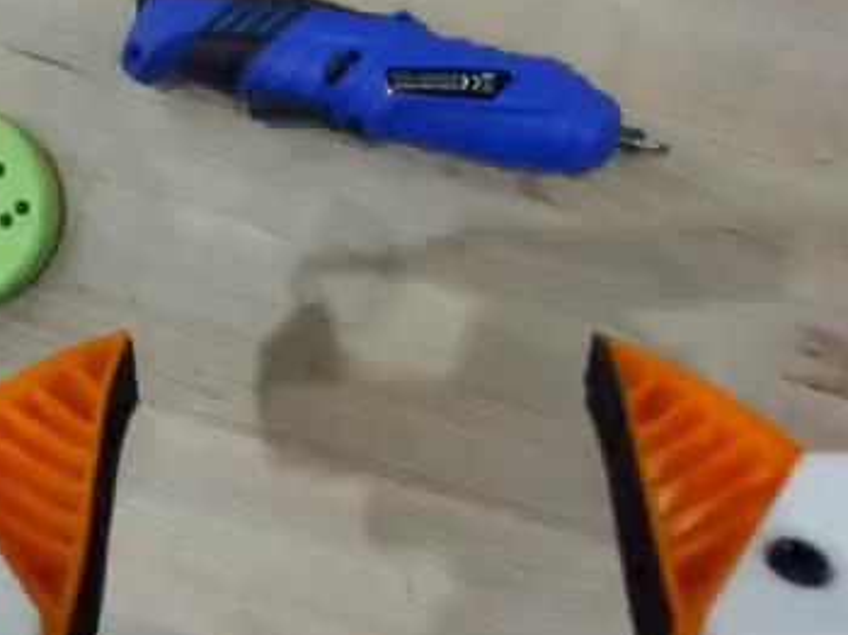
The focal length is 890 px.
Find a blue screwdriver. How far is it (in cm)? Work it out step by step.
Pixel: (374, 76)
Edge pixels: (132, 25), (624, 124)
Span in the image = √((624 − 132)² + (124 − 25)²) = 502 px
Physical span ≈ 20.2 cm
Depth = focal length × physical span / span in the image = 890 × 20.2 / 502 = 35.8 cm
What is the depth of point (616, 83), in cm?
39.0
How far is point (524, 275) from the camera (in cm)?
39.4
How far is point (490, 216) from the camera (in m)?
0.393
